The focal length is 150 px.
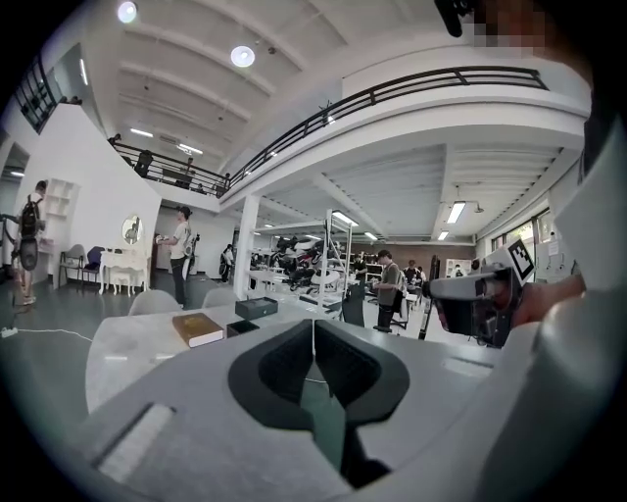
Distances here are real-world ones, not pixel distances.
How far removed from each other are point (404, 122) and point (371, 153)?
1.706ft

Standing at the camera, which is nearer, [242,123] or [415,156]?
[415,156]

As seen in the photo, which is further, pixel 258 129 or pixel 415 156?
pixel 258 129

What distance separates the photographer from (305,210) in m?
4.551

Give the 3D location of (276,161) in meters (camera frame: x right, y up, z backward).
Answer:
(-0.615, 1.489, -2.274)

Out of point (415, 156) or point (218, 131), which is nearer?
point (415, 156)

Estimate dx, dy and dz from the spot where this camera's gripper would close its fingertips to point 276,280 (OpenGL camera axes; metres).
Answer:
(-0.565, -0.448, -2.108)

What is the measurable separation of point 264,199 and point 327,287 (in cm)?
300.3

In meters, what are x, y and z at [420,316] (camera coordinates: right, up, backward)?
(3.300, -2.075, -3.708)

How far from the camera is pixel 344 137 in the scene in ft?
5.190

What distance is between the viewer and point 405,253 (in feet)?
16.109

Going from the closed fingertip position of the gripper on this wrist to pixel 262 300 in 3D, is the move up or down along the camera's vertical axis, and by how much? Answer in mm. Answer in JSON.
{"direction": "down", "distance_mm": 313}

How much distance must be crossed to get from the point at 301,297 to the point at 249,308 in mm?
1905

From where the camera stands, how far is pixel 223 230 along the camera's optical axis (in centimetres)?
548.7

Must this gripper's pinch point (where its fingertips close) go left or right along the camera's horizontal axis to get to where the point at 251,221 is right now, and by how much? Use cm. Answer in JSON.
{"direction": "left", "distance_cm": 133.1}

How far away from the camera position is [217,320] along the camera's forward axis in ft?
2.286

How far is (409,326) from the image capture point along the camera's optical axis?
3033 millimetres

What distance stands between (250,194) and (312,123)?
195.2 centimetres

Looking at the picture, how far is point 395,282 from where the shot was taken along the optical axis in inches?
84.08

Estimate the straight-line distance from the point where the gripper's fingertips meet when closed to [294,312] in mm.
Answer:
1031

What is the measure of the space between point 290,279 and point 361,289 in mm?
933

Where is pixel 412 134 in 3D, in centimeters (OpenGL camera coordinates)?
(101.3, 115.3, -110.6)

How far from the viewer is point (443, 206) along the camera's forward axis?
2.382m

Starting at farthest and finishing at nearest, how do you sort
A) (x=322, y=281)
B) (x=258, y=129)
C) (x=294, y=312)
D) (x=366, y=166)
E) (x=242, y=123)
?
(x=242, y=123), (x=258, y=129), (x=366, y=166), (x=322, y=281), (x=294, y=312)

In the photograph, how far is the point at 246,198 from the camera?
3.071 meters

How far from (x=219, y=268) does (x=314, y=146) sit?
5.589 m

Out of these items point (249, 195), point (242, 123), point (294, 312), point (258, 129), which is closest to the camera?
point (294, 312)
